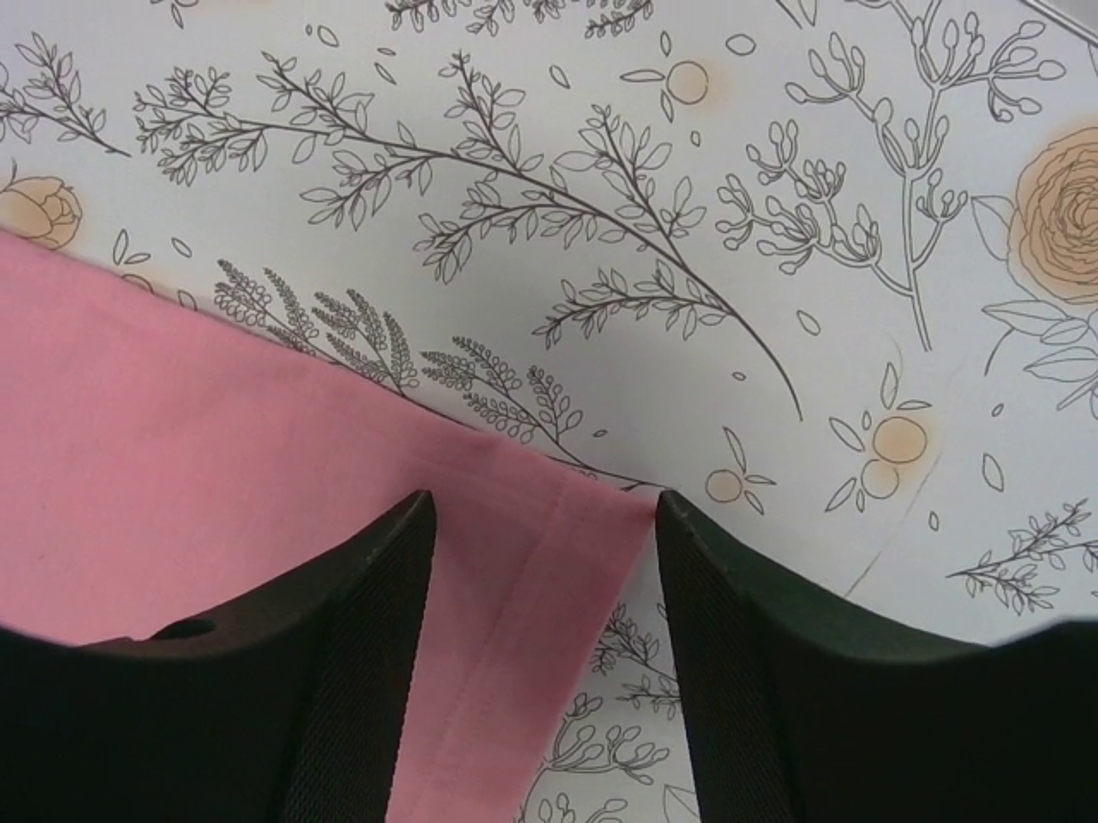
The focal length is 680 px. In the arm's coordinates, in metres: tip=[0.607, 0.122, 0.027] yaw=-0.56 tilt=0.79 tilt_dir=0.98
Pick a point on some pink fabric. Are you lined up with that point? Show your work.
Pink fabric: pixel (184, 458)
Spot straight below the gripper: (542, 499)
Offset right in the picture ≈ -0.081 m
Offset up in the picture ≈ 0.009 m
Picture right, in the arm's axes = (cos(yaw), sin(yaw)) = (cos(-0.56), sin(-0.56)) = (0.847, -0.531)
Picture up, in the arm's axes = (-sin(yaw), cos(yaw)) = (0.531, 0.847)
Move = offset right × picture right + offset up × picture up = -0.081 × (0.847, -0.531) + 0.009 × (0.531, 0.847) = (-0.064, 0.051) m
Goal = tip + move = (0.607, 0.122) + (-0.064, 0.051) = (0.543, 0.173) m
Distance to move = √((-0.064)² + 0.051²) = 0.082 m
Lined up (within 0.02 m)? 0.082 ≥ 0.02, so no
